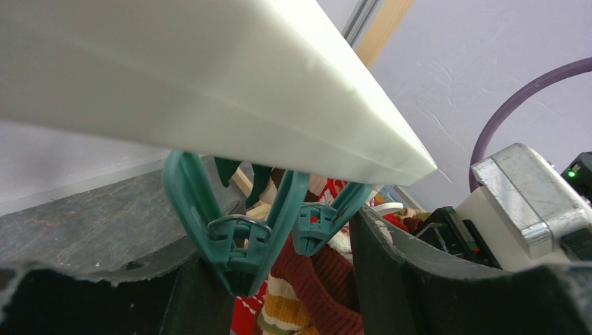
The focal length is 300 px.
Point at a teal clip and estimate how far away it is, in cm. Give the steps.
Position in the image: (313, 234)
Endpoints: (317, 202), (341, 227)
Size in the image = √((341 - 317)² + (227 - 202)²) = 35 px
Physical size ≈ 1.4 cm
Distance from the camera = focal length × physical size / size in the image = 300 × 1.4 / 35 = 12.0 cm
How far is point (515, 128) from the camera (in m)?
0.541
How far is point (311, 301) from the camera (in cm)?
16.9
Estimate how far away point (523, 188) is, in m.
0.126
